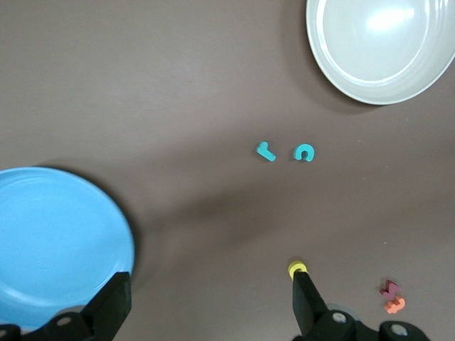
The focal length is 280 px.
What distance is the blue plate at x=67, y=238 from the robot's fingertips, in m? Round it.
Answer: Roughly 0.24 m.
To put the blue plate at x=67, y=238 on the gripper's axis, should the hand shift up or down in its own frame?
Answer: Down.
